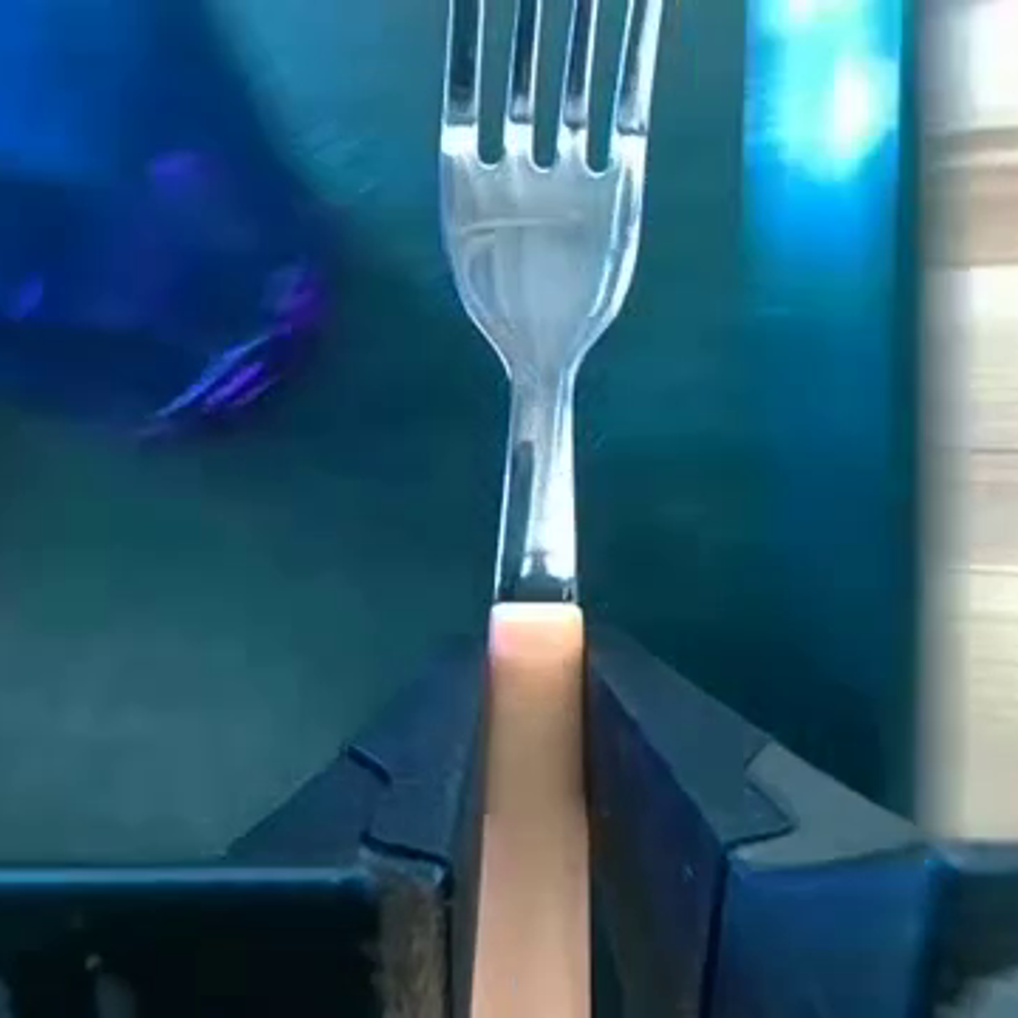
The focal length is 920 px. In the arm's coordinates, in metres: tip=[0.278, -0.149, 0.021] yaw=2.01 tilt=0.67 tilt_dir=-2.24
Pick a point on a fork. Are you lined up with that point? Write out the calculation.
Fork: pixel (541, 284)
Where the gripper would land if lowered vertically: (530, 669)
Error right in the picture: about 0.003 m
Error up in the picture: about 0.047 m
Picture right, in the arm's axes = (cos(yaw), sin(yaw)) = (cos(2.01), sin(2.01)) = (-0.425, 0.905)
Picture up, in the arm's axes = (-sin(yaw), cos(yaw)) = (-0.905, -0.425)
Move = error right * picture right + error up * picture up = 0.003 * (-0.425, 0.905) + 0.047 * (-0.905, -0.425) = (-0.044, -0.017) m
Goal = tip + move = (0.278, -0.149) + (-0.044, -0.017) = (0.234, -0.166) m
Distance to move = sqrt((-0.044)^2 + (-0.017)^2) = 0.047 m
Lined up (within 0.02 m)? 0.047 >= 0.02, so no
